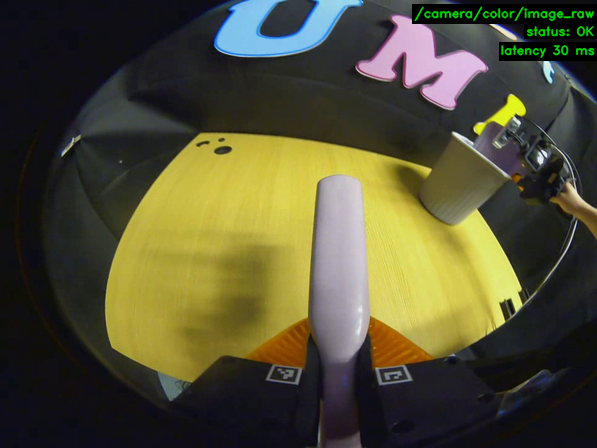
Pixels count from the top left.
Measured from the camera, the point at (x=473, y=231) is 0.472 metres away.
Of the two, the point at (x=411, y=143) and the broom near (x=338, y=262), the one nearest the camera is the broom near (x=338, y=262).
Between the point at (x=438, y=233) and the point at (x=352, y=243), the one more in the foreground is the point at (x=352, y=243).
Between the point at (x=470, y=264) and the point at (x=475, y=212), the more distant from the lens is the point at (x=475, y=212).
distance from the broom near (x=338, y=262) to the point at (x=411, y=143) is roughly 0.718 metres
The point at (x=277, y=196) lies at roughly 0.444 metres from the camera.
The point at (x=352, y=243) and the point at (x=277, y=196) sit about 0.344 metres from each other.
